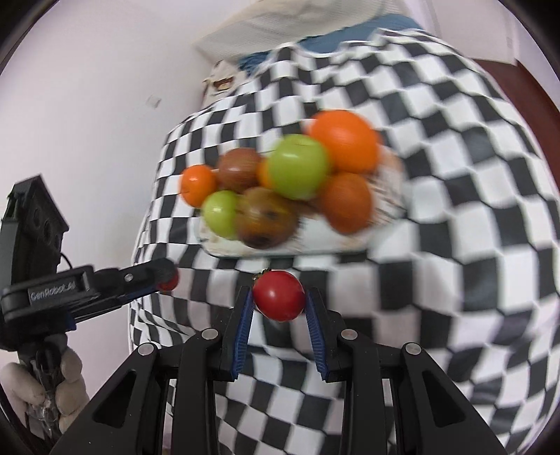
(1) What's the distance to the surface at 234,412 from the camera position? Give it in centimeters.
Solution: 20.4
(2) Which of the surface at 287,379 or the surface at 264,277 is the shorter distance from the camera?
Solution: surface at 264,277
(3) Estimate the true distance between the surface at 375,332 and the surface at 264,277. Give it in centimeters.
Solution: 11.8
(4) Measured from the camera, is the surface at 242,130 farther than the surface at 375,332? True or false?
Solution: True
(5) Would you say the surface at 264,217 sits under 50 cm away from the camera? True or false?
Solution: True
